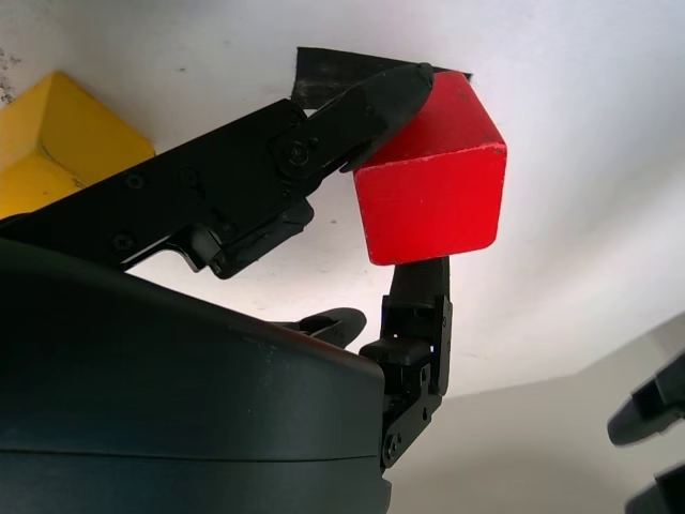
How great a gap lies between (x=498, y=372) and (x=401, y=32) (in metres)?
0.63

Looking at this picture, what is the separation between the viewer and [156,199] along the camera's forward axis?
0.243 ft

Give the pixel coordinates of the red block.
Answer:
[435,183]

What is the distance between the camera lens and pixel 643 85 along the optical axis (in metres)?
0.23

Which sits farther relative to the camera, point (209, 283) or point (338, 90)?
point (209, 283)

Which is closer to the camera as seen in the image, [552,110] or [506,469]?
[552,110]

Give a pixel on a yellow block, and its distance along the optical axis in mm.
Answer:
(55, 149), 132 mm

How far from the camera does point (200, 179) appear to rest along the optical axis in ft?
0.26

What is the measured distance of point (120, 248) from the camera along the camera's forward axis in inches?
2.77

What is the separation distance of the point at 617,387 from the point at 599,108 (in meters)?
1.17

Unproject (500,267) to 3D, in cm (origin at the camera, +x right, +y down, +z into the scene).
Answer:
(13.2, 0.8, 37.3)

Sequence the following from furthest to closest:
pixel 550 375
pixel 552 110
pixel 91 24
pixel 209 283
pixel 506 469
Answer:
1. pixel 506 469
2. pixel 550 375
3. pixel 209 283
4. pixel 552 110
5. pixel 91 24

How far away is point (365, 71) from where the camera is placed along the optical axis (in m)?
0.18

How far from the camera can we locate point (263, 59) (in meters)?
0.17

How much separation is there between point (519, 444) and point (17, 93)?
1.14m

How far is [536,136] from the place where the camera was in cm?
24.5

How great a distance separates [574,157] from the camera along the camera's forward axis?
0.889 feet

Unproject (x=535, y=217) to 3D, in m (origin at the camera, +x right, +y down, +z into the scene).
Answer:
(0.140, -0.031, 0.319)

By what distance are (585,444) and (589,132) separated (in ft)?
3.46
